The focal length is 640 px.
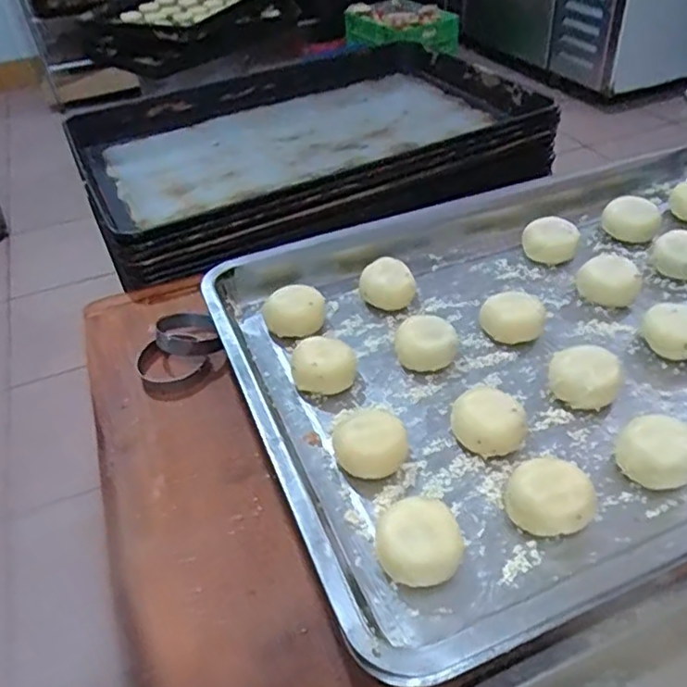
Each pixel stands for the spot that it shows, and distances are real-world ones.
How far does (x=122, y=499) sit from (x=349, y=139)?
2.040ft

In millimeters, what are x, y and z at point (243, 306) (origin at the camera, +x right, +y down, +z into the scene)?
(-93, -35, 591)

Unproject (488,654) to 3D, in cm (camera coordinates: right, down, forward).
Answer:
(7.8, 16.8, 34.4)

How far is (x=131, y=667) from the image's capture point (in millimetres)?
400

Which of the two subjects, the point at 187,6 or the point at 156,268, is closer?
the point at 156,268

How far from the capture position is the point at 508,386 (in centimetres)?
51.1

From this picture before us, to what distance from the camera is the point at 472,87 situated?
970 millimetres

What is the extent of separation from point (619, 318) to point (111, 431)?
0.452 m

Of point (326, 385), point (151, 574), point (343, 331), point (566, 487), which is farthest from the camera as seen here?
point (343, 331)

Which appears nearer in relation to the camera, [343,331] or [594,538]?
[594,538]

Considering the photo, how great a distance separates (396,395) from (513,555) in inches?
6.01

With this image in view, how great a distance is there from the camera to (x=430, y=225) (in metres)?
0.665

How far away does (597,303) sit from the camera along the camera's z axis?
1.915ft

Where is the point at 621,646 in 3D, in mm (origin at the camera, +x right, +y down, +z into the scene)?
(153, 167, 349)

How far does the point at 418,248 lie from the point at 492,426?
10.11 inches

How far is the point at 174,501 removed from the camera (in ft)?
1.591

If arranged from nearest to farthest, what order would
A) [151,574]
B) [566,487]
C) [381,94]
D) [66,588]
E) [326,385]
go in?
1. [566,487]
2. [151,574]
3. [326,385]
4. [381,94]
5. [66,588]

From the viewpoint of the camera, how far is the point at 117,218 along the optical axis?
816mm

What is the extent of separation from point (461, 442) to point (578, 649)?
15.1cm

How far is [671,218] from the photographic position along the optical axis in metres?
0.683

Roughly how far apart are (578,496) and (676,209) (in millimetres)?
431

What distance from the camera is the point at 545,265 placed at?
64.2 cm

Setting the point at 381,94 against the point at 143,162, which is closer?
the point at 143,162
